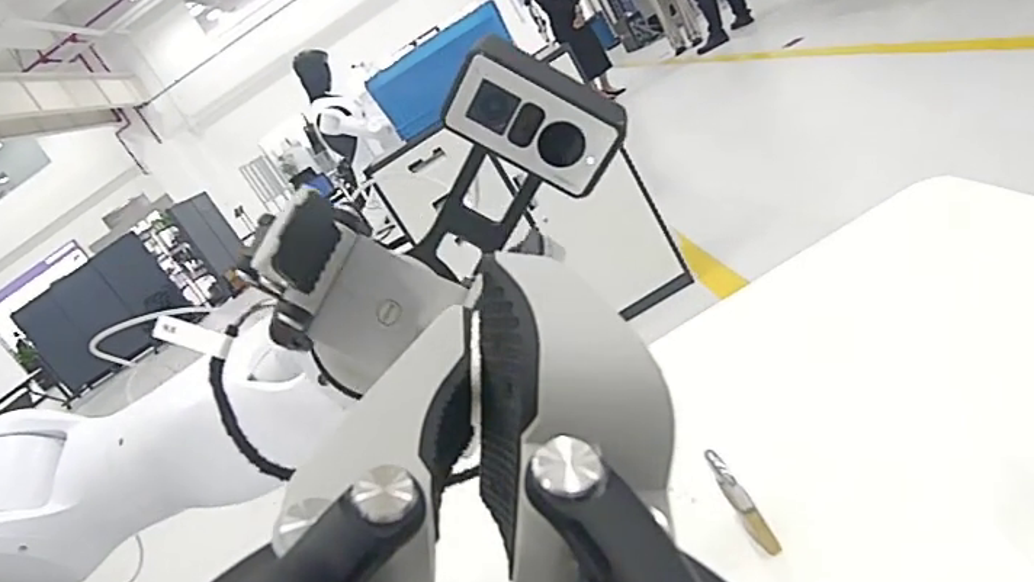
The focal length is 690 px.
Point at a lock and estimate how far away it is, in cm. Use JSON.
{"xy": [745, 502], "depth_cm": 40.1}
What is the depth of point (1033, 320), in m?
0.40
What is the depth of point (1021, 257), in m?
0.45
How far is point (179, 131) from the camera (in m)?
6.42
